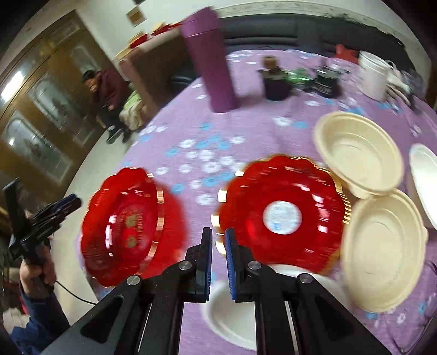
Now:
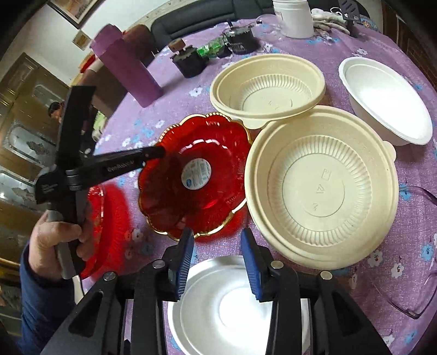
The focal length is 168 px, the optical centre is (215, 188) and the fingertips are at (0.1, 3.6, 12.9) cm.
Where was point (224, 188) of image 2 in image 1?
[314, 244]
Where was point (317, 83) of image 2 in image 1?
[397, 167]
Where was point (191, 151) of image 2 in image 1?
[284, 191]
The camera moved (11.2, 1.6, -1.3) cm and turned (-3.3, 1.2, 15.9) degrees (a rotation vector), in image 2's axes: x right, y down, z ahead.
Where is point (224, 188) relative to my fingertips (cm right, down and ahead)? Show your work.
Match in image 1: (314, 244)
Lens distortion: too large to triangulate
Estimated depth ≈ 18.6 cm
Right of the camera = (x - centre x) × depth / focal length = (224 - 215) × 18.6 / 168 = 1.0 cm
Down from the camera = (y - centre y) × depth / focal length = (188 - 188) × 18.6 / 168 = 0.0 cm
From the fingertips = (right, down, depth) - fingertips = (1.0, 0.0, 18.6) - (0.1, 3.6, 12.9) = (0.9, -3.6, 5.7) cm
Is that point where the fingertips would close? no
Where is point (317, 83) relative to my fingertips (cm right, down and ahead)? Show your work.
Match in image 1: (397, 167)
Lens distortion: too large to triangulate
Estimated depth ≈ 14.1 cm
Right of the camera ≈ 11.9 cm
Down from the camera ≈ -12.3 cm
From the fingertips = (right, down, depth) - fingertips = (11.9, -12.3, 14.1) - (0.1, 3.6, 12.9) = (11.8, -15.9, 1.2) cm
Is that point where the fingertips would close? no
